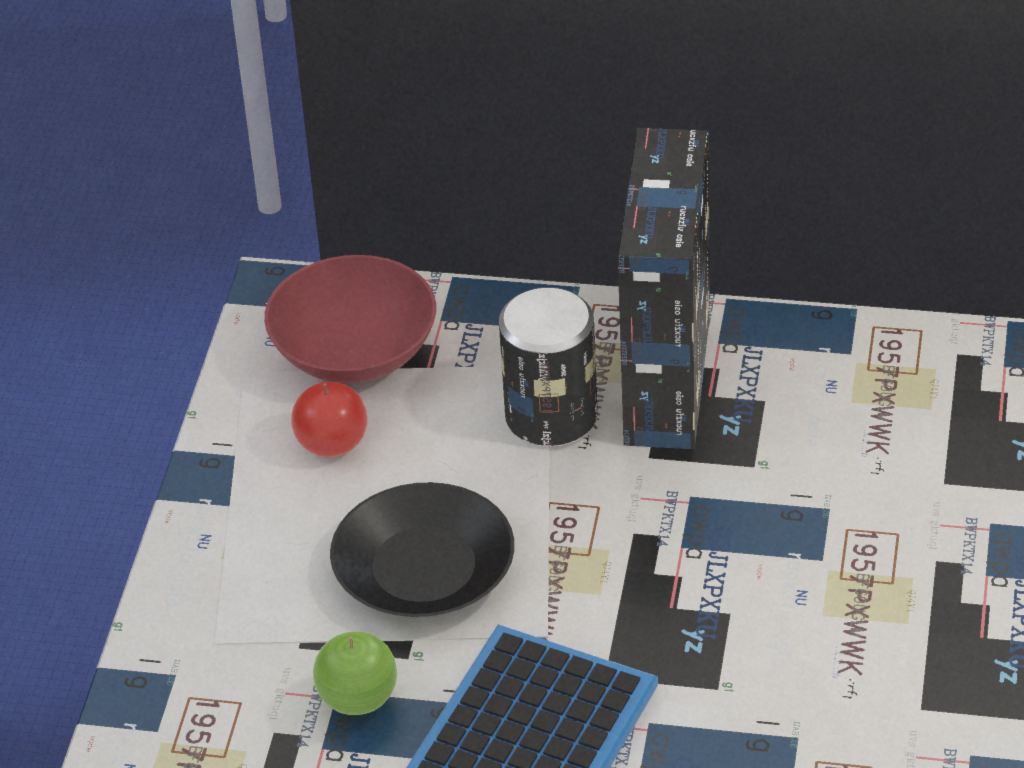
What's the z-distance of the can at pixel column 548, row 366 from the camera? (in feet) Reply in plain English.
Roughly 8.0 feet from the viewpoint.
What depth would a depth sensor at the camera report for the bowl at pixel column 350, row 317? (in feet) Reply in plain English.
Around 8.6 feet.
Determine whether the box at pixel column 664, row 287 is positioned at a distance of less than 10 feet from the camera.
Yes.
